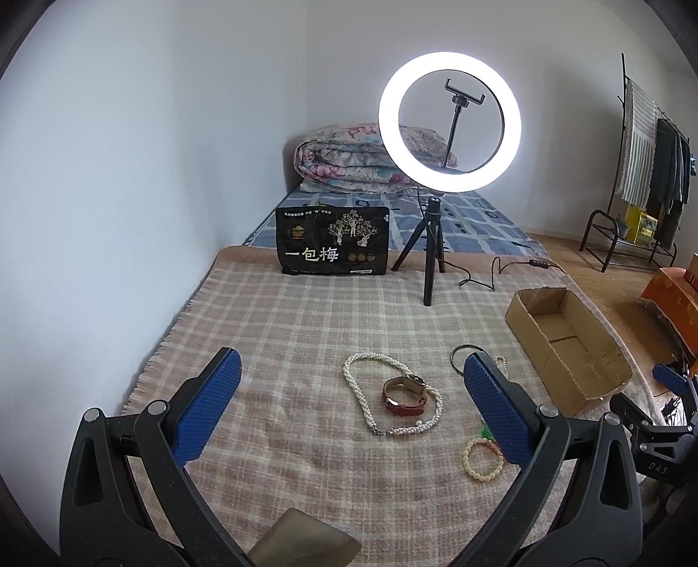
Question: What is the distance between the camera and the spot at pixel (293,62) (inches)?
Answer: 39.6

Question: What is the distance between the camera and the spot at pixel (542,409) (inches)?
Answer: 2.4

Question: What is the distance between the camera and the spot at pixel (289,119) (inches)?
Answer: 42.9

Question: What is the distance between the camera and the spot at pixel (485,308) (inches)?
Answer: 19.3

Question: What is the distance between the camera and the spot at pixel (239,58) (inches)?
Answer: 20.6

